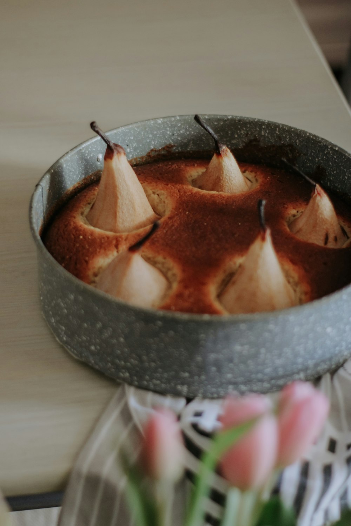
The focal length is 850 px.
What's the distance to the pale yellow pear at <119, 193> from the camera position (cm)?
The depth is 67.2 centimeters.
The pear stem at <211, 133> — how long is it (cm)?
My estimate is 3.6 centimeters.
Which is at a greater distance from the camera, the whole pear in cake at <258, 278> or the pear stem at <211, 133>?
I think the pear stem.
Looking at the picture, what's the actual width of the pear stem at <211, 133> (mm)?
Maybe 4 millimeters.
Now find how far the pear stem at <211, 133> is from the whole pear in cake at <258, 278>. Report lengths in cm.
Just about 16.9 centimeters.
